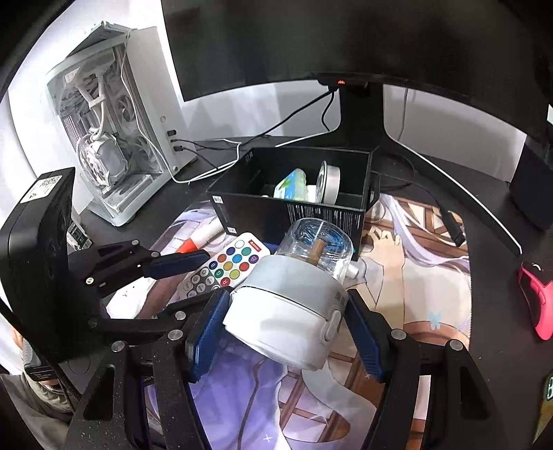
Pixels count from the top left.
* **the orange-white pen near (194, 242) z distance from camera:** 0.26 m.
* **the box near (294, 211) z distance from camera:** 0.20 m.
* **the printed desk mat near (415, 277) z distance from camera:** 0.20 m.
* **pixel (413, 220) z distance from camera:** 0.25 m.
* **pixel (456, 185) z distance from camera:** 0.26 m.
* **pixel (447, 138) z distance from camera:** 0.41 m.
